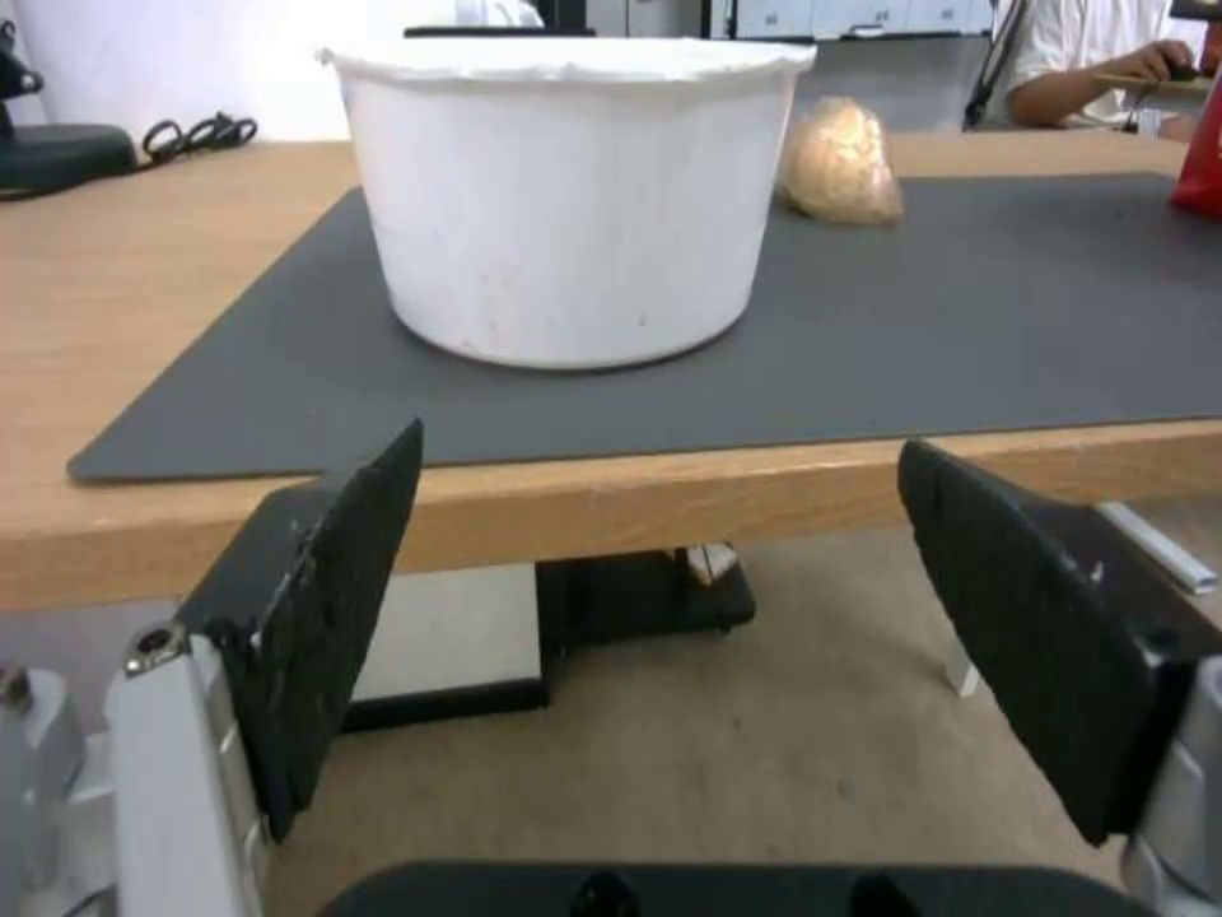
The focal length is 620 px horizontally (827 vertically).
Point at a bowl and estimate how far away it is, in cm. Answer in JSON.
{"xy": [567, 190], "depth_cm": 23.9}
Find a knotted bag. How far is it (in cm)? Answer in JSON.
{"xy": [840, 163], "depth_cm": 44.4}
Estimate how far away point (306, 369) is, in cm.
28.1
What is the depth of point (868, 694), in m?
1.21
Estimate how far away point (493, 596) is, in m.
1.09
